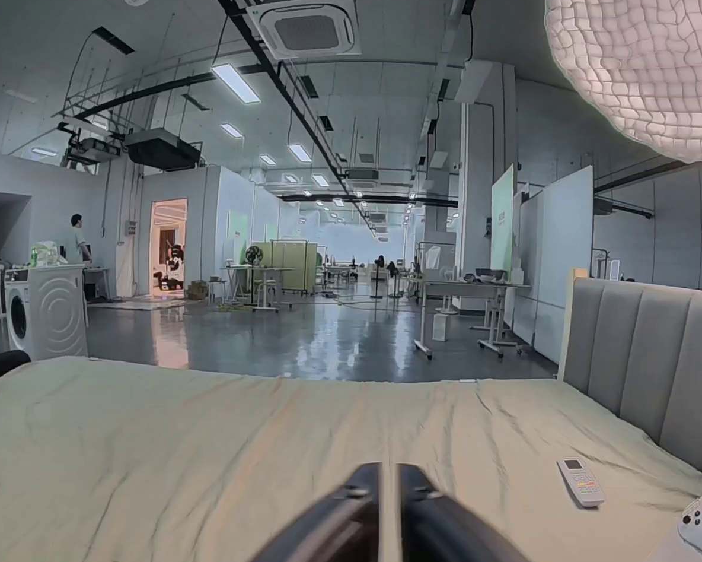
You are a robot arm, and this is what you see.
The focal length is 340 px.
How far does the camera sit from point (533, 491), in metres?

The camera is 0.415 m from point (533, 491).

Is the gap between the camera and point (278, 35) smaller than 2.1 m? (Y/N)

N

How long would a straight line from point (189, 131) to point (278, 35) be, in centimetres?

That's roughly 466.2 cm.

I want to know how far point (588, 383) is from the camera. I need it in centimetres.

The depth is 77.8 cm.

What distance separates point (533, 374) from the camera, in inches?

The depth is 97.6 in.

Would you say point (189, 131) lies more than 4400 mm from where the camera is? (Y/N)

Y

